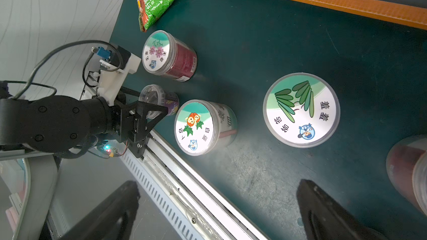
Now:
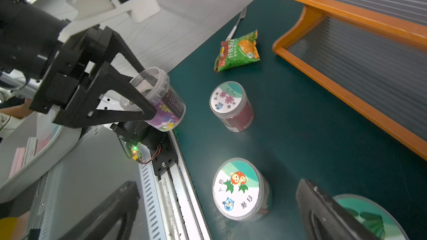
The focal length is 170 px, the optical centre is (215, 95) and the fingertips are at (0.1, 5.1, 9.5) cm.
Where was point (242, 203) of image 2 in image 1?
[203, 137]
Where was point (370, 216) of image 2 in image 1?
[300, 85]
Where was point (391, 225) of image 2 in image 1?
[316, 84]
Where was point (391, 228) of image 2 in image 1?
[317, 86]
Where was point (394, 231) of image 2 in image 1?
[319, 87]
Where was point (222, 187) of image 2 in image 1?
[183, 135]
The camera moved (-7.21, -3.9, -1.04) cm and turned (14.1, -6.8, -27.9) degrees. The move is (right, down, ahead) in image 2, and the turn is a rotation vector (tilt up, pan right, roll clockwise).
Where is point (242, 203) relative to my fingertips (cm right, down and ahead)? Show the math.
Same point in image 1: (203, 137)
Lens distortion: small
Without the rotation = (203, 137) rotated by (-14.1, 6.8, 27.9) degrees = (192, 176)
Disparity in x = 192 - 242 = -50 px
Pixels from centre = 192 - 215 = -23 px
Depth = (focal length * move right - pixels from centre * move ahead) / disparity = (170 * (-7.21) - (-23) * (-1.04)) / (-50) = (-1225.7 - 23.92) / (-50) = -1249.62 / (-50) = 25.0 cm
Right of the camera ≈ 4.1 cm
Down from the camera ≈ 14.8 cm
Offset = (right, down, depth) - fingertips = (4.1, 14.8, 25.0) - (0.1, 5.1, 9.5) = (4.0, 9.7, 15.5) cm
If I closed now, would that point be between the fingertips? no
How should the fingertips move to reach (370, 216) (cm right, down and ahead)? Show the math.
Same point in image 1: (300, 85)
Lens distortion: small
Without the rotation = (300, 85) rotated by (-14.1, 6.8, 27.9) degrees = (315, 178)
Disparity in x = 315 - 370 = -55 px
Pixels from centre = 315 - 215 = 100 px
Depth = (focal length * move right - pixels from centre * move ahead) / disparity = (170 * (-7.21) - 100 * (-1.04)) / (-55) = (-1225.7 - (-104)) / (-55) = -1121.7 / (-55) = 20.4 cm
Right of the camera ≈ 18.7 cm
Down from the camera ≈ 13.6 cm
Offset = (right, down, depth) - fingertips = (18.7, 13.6, 20.4) - (0.1, 5.1, 9.5) = (18.6, 8.5, 10.9) cm
If I closed now, would that point be between the fingertips? no
